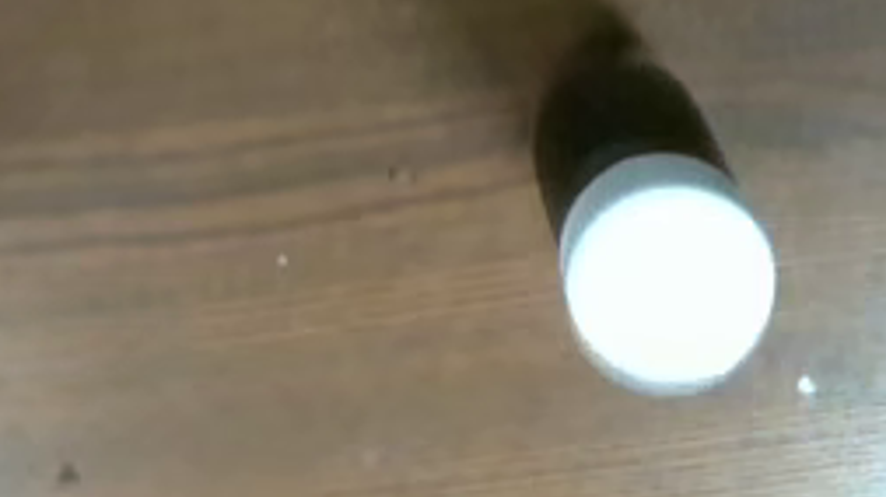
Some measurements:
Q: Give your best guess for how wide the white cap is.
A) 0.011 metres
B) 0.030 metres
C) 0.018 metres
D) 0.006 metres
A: B
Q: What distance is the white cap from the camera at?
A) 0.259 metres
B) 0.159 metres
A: B
